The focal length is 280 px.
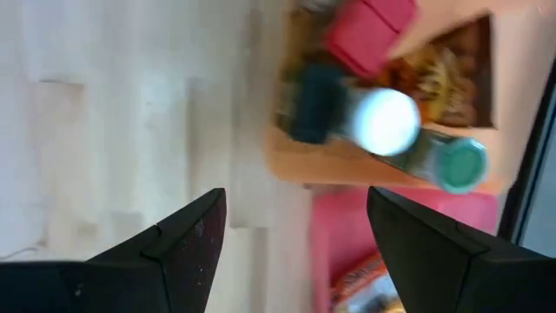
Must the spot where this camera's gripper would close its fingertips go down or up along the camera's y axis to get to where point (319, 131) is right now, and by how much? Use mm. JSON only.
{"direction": "up", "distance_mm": 35}

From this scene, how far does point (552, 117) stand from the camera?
0.337 m

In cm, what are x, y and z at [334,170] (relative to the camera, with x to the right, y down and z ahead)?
(5.0, 1.4, 24.1)

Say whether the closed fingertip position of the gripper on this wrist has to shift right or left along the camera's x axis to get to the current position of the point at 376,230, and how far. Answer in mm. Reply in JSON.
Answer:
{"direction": "right", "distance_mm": 25}

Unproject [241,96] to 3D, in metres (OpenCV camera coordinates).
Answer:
(-0.035, -0.056, 0.277)

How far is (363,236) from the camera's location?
33.7 centimetres

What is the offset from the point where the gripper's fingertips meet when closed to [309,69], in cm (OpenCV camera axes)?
(1.3, -7.8, 8.9)

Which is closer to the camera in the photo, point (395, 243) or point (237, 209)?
point (395, 243)

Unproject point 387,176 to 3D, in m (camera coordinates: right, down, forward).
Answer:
(0.098, 0.020, 0.249)

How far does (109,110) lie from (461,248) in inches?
11.13

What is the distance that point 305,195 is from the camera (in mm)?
314

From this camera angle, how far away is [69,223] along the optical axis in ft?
0.903

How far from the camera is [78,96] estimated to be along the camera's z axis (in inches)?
9.87

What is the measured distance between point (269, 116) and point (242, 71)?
50 mm

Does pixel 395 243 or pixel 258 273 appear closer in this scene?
pixel 395 243

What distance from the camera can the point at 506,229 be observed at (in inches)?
14.80

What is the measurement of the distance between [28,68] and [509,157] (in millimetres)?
514

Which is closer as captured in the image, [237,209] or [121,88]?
[121,88]

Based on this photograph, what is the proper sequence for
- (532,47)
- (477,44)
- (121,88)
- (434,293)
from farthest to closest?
1. (532,47)
2. (121,88)
3. (477,44)
4. (434,293)

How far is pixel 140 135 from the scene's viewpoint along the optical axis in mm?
268

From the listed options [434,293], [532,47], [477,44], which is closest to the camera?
[434,293]

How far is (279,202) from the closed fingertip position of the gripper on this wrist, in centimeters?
20.4

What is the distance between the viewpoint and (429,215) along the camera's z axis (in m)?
0.079

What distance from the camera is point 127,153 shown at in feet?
0.886

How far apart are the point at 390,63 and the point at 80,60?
10.72 inches

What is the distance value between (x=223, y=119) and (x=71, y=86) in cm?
13.6

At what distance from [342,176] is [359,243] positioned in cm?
13.6
